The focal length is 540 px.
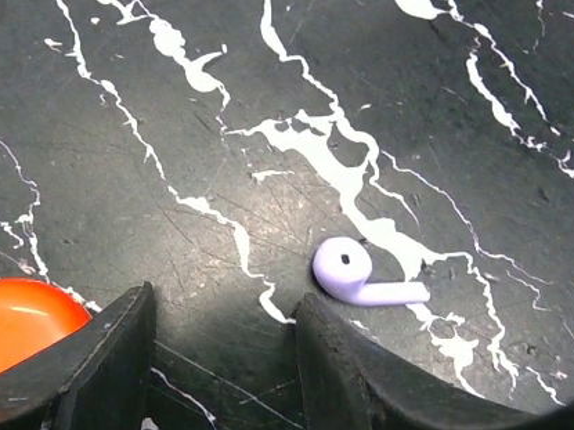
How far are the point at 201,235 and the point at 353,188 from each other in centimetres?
4.6

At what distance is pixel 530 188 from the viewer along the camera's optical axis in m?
0.167

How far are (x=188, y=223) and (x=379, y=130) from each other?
6.3 centimetres

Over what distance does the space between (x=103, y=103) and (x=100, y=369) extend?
94mm

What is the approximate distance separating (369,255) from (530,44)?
8.3 centimetres

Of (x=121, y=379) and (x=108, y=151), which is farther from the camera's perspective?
(x=108, y=151)

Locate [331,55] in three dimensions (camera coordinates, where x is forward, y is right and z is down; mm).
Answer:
(168, 13, -48)

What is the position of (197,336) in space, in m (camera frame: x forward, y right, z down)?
(0.148, -0.025, 0.034)

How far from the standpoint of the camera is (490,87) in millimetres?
172

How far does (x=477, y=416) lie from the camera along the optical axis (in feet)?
0.226

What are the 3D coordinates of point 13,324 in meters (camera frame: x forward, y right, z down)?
(0.123, -0.066, 0.026)

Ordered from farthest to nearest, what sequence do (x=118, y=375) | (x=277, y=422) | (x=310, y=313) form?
1. (x=277, y=422)
2. (x=310, y=313)
3. (x=118, y=375)

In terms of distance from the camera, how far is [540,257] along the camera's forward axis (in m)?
0.163

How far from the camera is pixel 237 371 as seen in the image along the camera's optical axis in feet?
0.486

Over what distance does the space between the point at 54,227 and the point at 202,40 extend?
0.071 metres

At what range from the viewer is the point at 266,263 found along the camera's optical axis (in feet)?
0.507

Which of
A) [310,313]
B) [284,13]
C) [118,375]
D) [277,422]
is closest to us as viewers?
[118,375]

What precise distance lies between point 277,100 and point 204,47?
0.091 ft

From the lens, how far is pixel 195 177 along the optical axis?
0.157 m

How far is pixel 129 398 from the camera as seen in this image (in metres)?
0.112

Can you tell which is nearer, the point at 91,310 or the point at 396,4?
the point at 91,310

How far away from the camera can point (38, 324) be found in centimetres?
12.5
